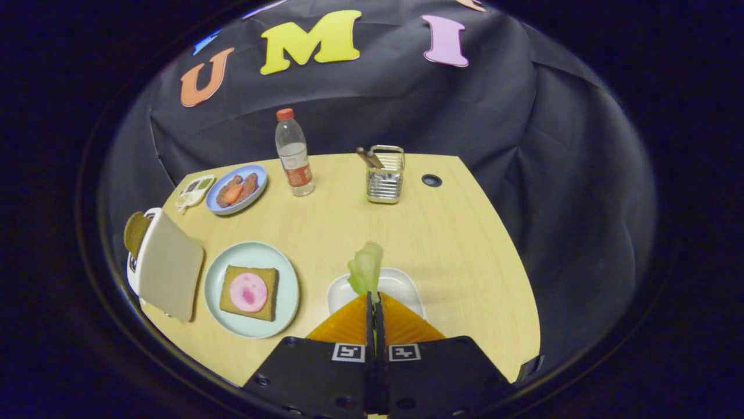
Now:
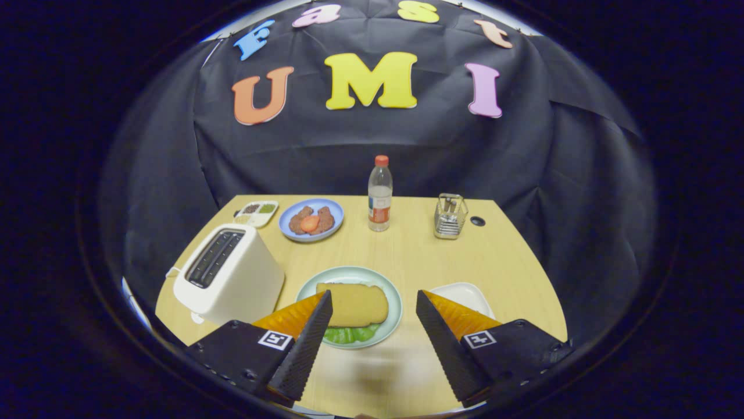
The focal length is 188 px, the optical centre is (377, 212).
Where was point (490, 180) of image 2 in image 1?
[457, 134]
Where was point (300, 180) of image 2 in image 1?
[241, 149]
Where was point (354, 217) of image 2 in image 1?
[278, 182]
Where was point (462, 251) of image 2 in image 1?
[401, 218]
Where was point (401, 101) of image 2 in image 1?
[341, 54]
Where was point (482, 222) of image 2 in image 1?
[438, 182]
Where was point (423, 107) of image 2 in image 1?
[367, 57]
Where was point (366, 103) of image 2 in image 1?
[302, 62]
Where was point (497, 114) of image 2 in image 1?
[463, 63]
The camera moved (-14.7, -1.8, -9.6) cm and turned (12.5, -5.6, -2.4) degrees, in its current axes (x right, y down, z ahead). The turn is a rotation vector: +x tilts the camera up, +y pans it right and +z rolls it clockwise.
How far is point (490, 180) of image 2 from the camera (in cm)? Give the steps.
Same point in image 1: (457, 134)
Lens distortion: too large to triangulate
Depth: about 76.6 cm
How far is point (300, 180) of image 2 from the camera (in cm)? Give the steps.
Same point in image 1: (241, 149)
Lens distortion: too large to triangulate
Depth: about 77.2 cm
